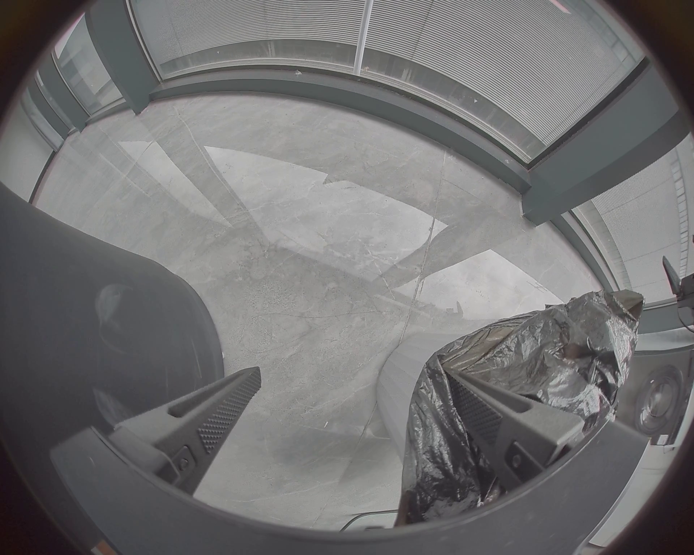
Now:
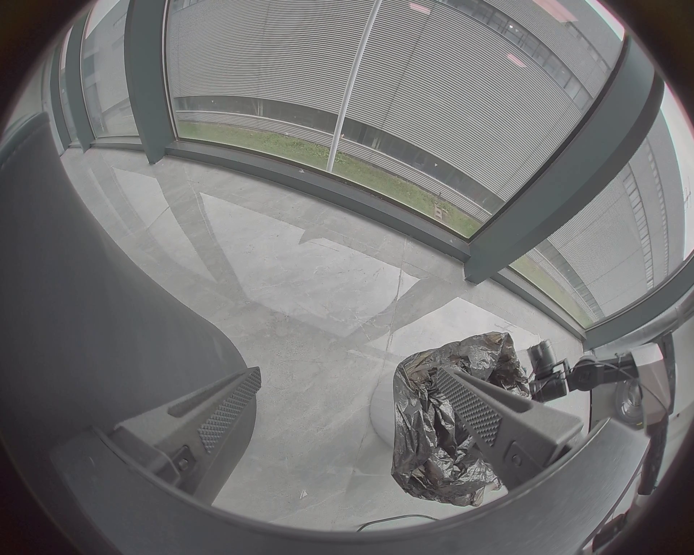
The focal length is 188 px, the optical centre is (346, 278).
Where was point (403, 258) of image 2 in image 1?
[442, 175]
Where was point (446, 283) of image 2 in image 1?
[501, 217]
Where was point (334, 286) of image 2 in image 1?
[338, 207]
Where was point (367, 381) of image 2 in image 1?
[379, 348]
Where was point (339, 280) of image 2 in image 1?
[346, 198]
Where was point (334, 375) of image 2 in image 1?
[331, 337]
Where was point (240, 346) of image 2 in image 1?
[206, 294]
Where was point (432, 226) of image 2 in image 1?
[482, 138]
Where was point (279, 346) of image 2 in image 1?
[255, 293]
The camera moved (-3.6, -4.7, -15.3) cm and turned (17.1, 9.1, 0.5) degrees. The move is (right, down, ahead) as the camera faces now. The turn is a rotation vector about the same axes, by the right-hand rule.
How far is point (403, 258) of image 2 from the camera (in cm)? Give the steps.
Same point in image 1: (442, 175)
Lens distortion: too large to triangulate
Depth ~ 59.1 cm
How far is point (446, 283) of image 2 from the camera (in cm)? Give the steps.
Same point in image 1: (501, 217)
Lens distortion: too large to triangulate
Depth ~ 59.5 cm
